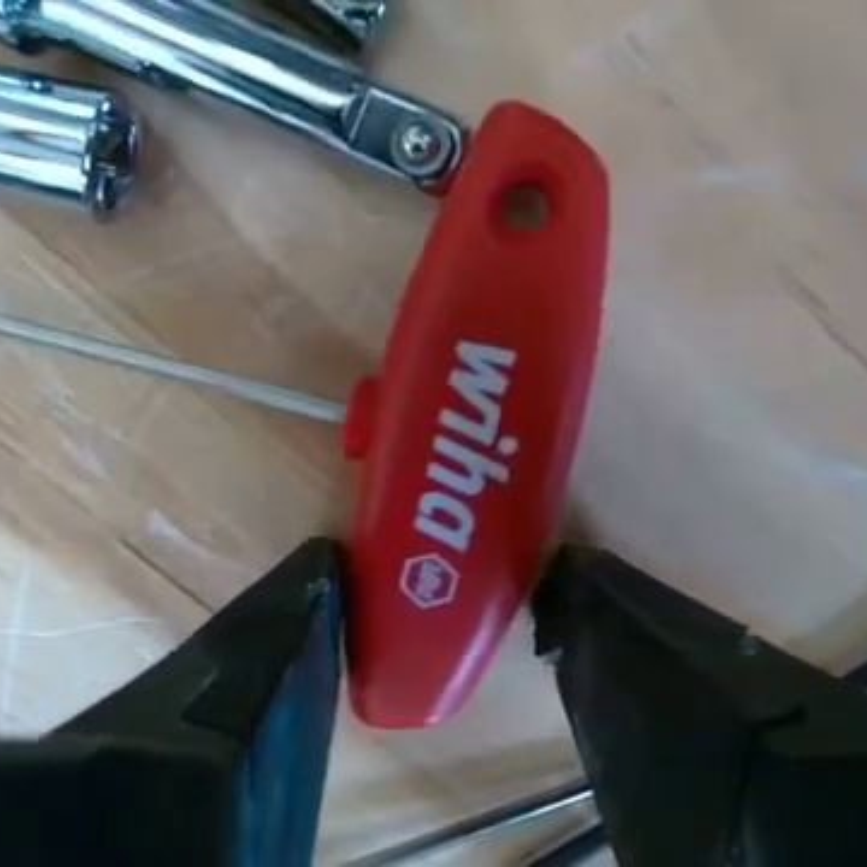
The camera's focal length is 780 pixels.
Query: What is the remaining forward travel for the fingers to reach the thin metal shaft @ (66, 340)? Give it in millimeters.
Result: 5 mm
Query: Distance and direction, both horizontal and vertical, from the gripper's aim to the thin metal shaft @ (66, 340)?
a: 53 mm to the right; 30 mm down b: 53 mm to the right; 30 mm up c: 53 mm to the left; 30 mm up d: 53 mm to the left; 30 mm down
Result: c
Query: Say whether the red-handled screwdriver @ (463, 420) is less than 10 mm from the pincer tips.
a: Yes b: No
Result: b
